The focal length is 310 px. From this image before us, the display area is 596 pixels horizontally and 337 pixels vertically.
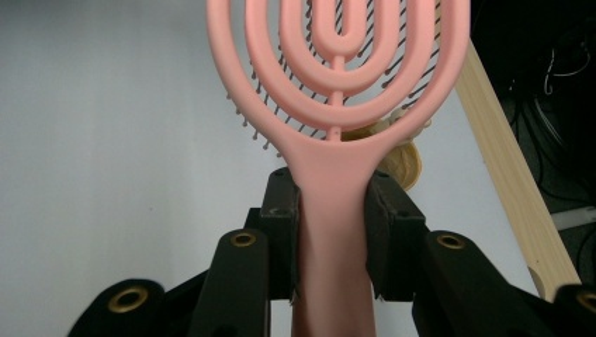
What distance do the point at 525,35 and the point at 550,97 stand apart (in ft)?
1.45

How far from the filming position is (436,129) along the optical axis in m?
0.37

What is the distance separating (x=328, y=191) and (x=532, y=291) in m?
0.36

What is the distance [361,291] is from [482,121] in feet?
1.40

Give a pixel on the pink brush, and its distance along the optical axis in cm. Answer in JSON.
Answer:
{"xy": [338, 106], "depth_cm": 8.7}

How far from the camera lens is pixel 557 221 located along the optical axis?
130.2 cm

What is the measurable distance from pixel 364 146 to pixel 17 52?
34.3 cm

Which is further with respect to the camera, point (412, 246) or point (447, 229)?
point (447, 229)

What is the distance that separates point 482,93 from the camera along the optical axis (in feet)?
1.45

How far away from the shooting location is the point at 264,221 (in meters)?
0.07

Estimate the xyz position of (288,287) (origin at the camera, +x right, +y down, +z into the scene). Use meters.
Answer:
(-0.002, 0.029, 0.073)

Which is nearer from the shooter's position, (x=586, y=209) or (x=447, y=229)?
(x=447, y=229)

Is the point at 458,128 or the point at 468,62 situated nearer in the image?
the point at 458,128

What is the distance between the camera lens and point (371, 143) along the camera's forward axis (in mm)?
84

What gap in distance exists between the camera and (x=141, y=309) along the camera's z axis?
0.173ft

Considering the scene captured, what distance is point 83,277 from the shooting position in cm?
22.7

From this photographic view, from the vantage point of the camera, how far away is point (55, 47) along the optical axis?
283 mm

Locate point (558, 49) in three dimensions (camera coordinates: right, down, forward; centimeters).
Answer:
(109.1, -49.6, 126.8)
